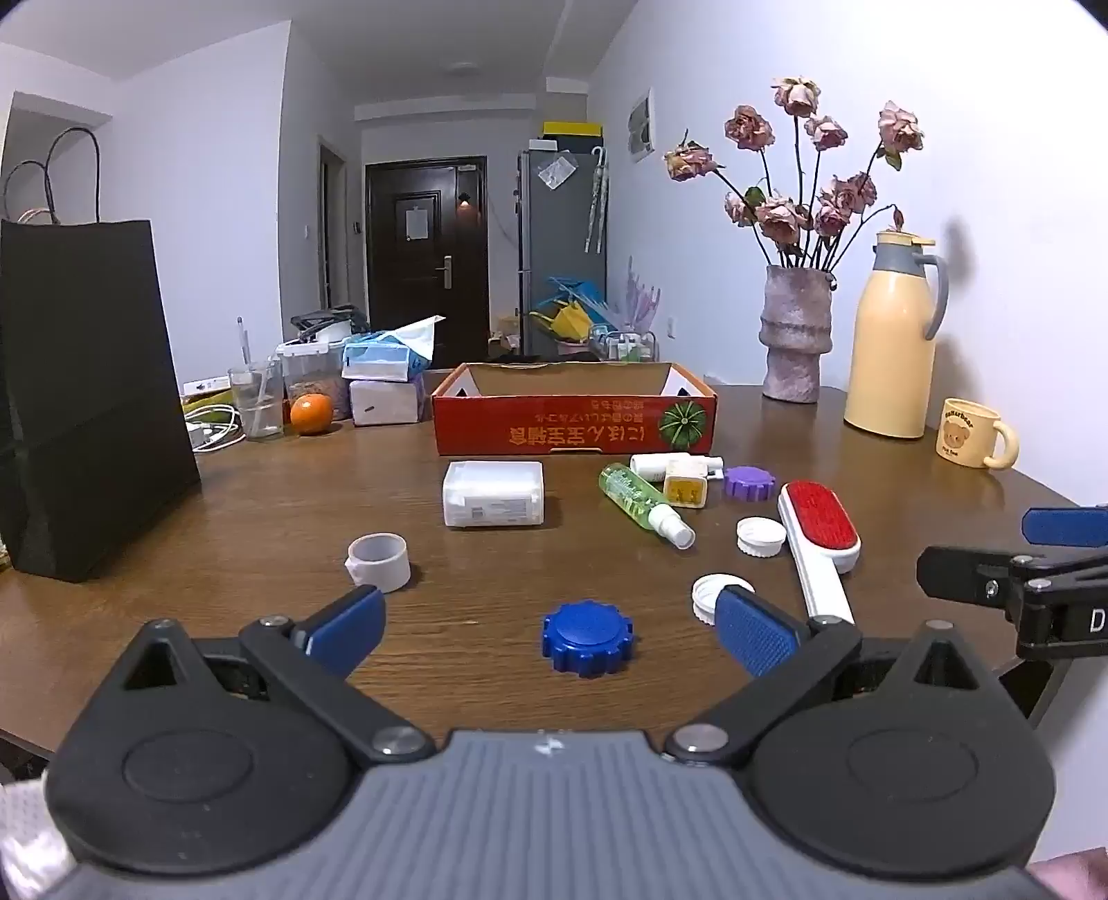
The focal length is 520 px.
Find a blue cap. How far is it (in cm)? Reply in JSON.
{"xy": [587, 637], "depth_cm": 27.5}
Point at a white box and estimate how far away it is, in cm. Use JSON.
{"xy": [494, 493], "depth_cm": 42.1}
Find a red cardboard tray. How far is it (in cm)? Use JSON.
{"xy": [575, 424], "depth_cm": 58.5}
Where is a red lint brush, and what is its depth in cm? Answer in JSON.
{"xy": [818, 537], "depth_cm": 34.9}
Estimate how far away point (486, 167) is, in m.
4.351
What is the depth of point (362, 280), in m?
4.457
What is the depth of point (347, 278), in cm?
409.4
